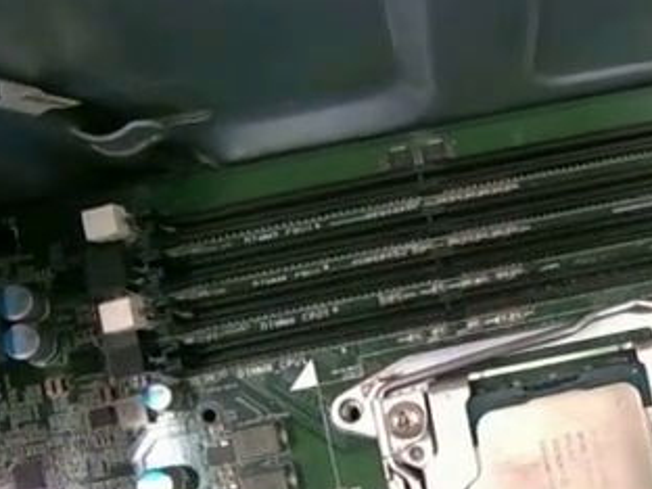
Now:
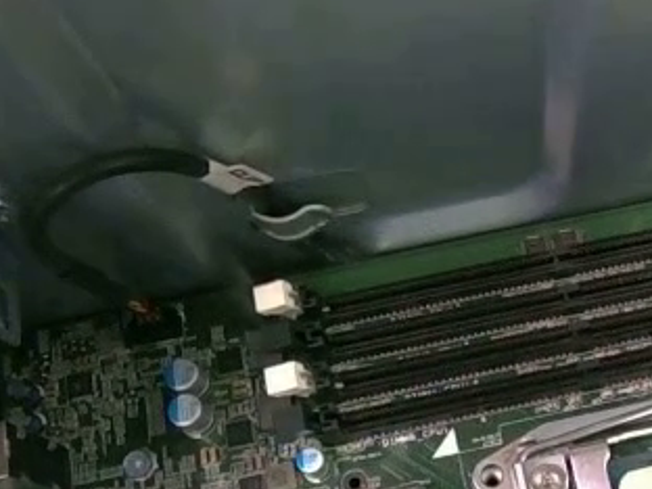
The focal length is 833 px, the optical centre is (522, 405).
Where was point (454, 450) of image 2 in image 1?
[313, 382]
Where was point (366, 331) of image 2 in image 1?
[216, 255]
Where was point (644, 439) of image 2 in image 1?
[508, 375]
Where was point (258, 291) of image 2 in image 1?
[86, 217]
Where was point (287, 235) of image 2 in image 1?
[117, 150]
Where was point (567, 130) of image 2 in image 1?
[420, 44]
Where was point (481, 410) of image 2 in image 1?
[341, 341]
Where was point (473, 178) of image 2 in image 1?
[323, 89]
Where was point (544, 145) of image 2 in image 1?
[397, 57]
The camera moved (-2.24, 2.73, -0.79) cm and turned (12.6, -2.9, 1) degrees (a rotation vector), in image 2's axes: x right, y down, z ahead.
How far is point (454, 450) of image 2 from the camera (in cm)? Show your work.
Match in image 1: (313, 382)
Lens distortion: small
With the camera's turn undone = (313, 382) rotated by (-12.6, 2.9, -1) degrees = (355, 570)
Shift in y = 570 - 450 = 120 px
Pixels from centre = 570 - 405 = 165 px
Depth = (focal length · move down - pixels from centre · move ahead) / shift = (833 · 2.73 - 165 · (-0.79)) / 120 = (2274.09 - (-130.35)) / 120 = 2404.44 / 120 = 20.0 cm
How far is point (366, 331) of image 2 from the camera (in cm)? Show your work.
Match in image 1: (216, 255)
Lens distortion: small
With the camera's turn undone = (216, 255) rotated by (-12.6, 2.9, -1) degrees = (266, 446)
Shift in y = 446 - 331 = 115 px
Pixels from centre = 446 - 405 = 41 px
Depth = (focal length · move down - pixels from centre · move ahead) / shift = (833 · 2.73 - 41 · (-0.79)) / 115 = (2274.09 - (-32.39)) / 115 = 2306.48 / 115 = 20.1 cm
